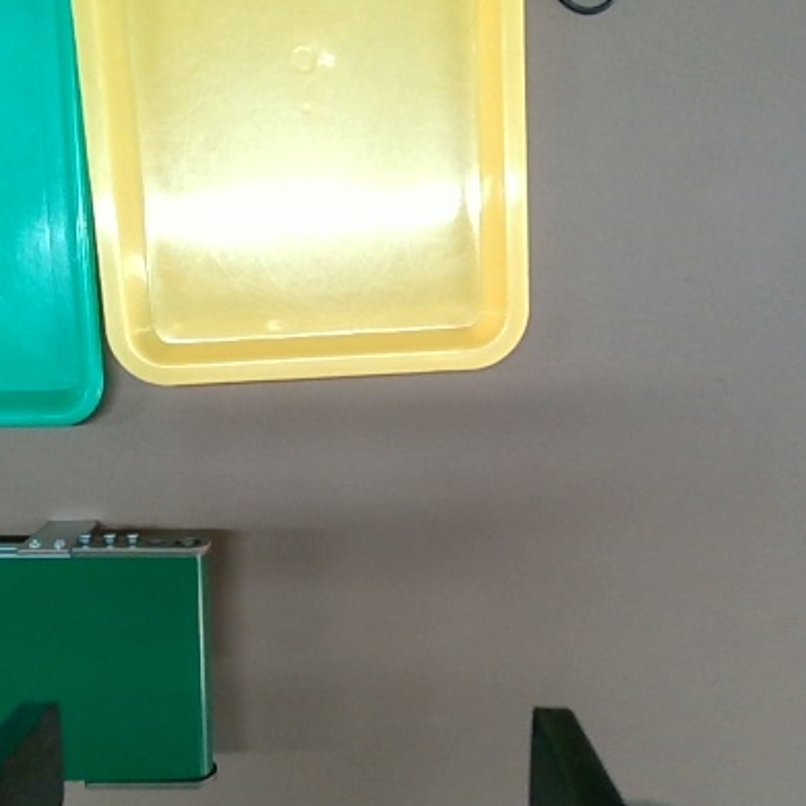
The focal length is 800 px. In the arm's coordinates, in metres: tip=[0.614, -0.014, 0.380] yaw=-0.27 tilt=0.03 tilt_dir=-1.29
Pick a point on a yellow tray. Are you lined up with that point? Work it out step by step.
Yellow tray: pixel (306, 102)
Going straight down, the gripper lands at: (325, 443)
Offset right in the image ≈ -0.008 m
Offset up in the image ≈ 0.219 m
Image right, in the arm's axes = (cos(yaw), sin(yaw)) = (cos(-0.27), sin(-0.27)) = (0.964, -0.267)
Image up, in the arm's axes = (-sin(yaw), cos(yaw)) = (0.267, 0.964)
Move = offset right × image right + offset up × image up = -0.008 × (0.964, -0.267) + 0.219 × (0.267, 0.964) = (0.051, 0.213) m
Target = tip + move = (0.614, -0.014) + (0.051, 0.213) = (0.665, 0.199) m
Distance to move = √(0.051² + 0.213²) = 0.219 m
Lined up (within 0.02 m)? 0.219 ≥ 0.02, so no
